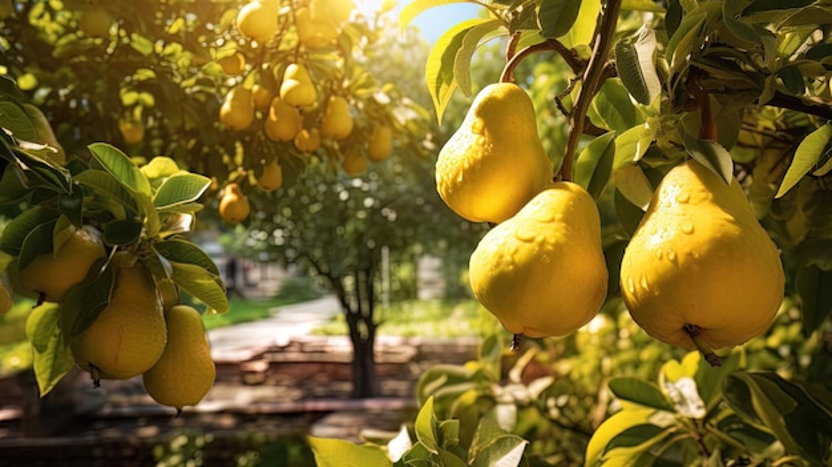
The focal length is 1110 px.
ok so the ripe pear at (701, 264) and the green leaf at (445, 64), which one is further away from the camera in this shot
The green leaf is farther.
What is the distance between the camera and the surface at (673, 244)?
Depth: 525 millimetres.
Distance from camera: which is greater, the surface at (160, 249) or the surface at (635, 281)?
Farther: the surface at (160, 249)
